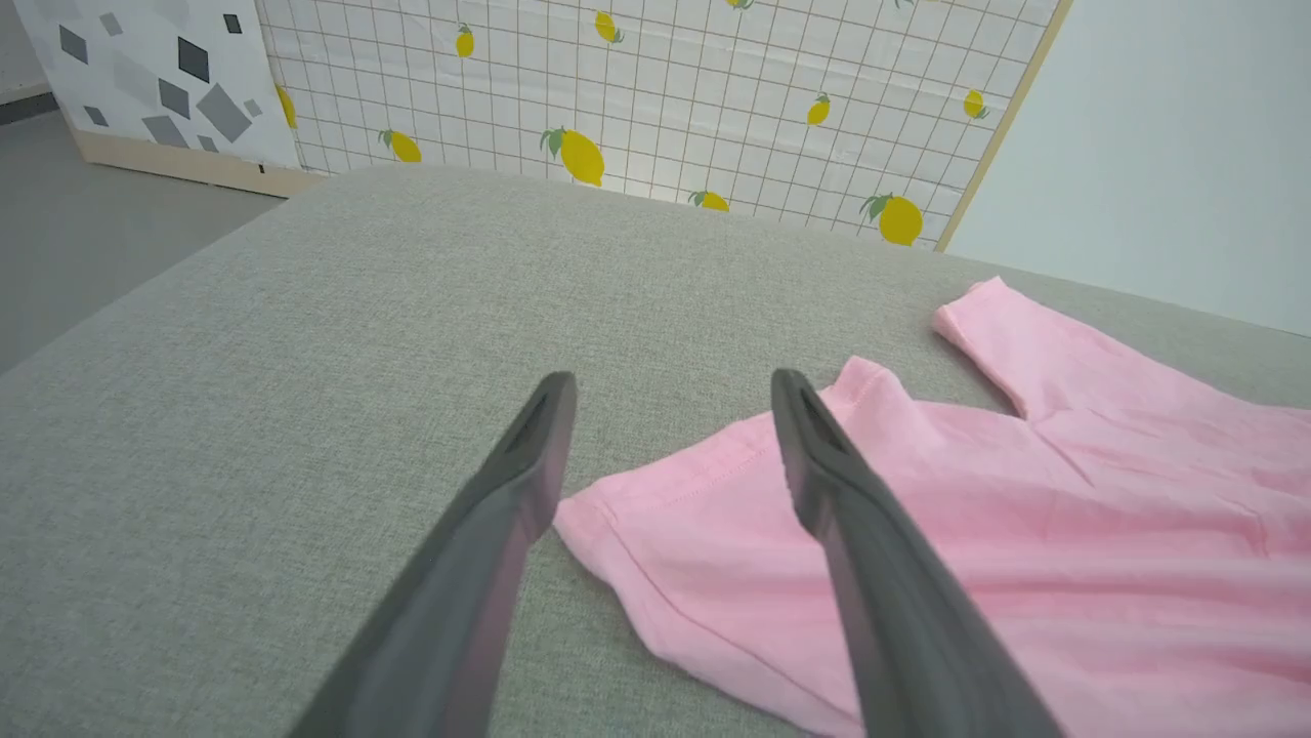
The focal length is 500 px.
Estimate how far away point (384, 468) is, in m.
0.191
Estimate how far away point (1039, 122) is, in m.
0.925
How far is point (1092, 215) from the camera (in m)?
1.015
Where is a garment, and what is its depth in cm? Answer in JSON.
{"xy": [973, 534], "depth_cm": 18.9}
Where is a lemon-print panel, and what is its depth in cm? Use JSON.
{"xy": [666, 93], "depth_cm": 82.3}
